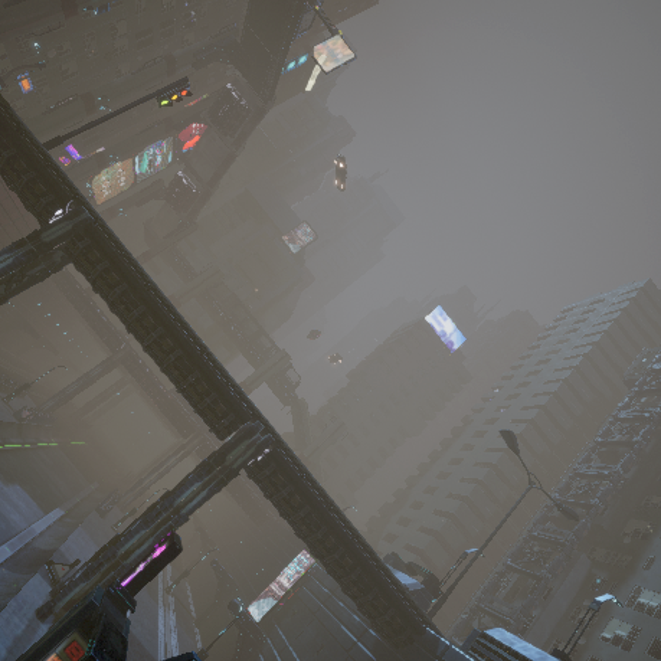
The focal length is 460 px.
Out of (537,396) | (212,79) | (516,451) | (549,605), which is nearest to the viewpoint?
(516,451)

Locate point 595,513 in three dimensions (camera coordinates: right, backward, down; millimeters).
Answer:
(22310, -39433, 15562)

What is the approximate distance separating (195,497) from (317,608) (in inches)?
582

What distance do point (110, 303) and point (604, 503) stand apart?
41.7 m

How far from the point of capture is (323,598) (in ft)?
104

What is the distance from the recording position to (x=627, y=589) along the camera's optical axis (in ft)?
112

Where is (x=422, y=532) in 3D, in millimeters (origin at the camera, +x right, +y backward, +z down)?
(11745, -58970, 26090)

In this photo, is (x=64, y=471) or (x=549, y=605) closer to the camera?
(x=549, y=605)

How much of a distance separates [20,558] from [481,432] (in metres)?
62.8

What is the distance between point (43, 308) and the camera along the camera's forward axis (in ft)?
200

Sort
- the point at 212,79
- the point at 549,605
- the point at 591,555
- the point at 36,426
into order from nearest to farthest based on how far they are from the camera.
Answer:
the point at 549,605, the point at 591,555, the point at 36,426, the point at 212,79

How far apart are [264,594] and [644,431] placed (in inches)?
1470

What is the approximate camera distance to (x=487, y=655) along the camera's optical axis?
19.9 meters

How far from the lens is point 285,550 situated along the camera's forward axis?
43.1m

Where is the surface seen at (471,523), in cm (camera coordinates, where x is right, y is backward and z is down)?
(1757, -5773, 2433)

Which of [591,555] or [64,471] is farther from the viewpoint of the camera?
[64,471]

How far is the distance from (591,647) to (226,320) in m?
57.2

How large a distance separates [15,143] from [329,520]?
916 inches

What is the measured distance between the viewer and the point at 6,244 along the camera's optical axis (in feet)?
139

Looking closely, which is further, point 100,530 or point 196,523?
point 196,523

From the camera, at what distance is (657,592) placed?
3268cm

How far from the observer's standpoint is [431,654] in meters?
21.6

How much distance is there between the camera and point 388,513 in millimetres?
68319
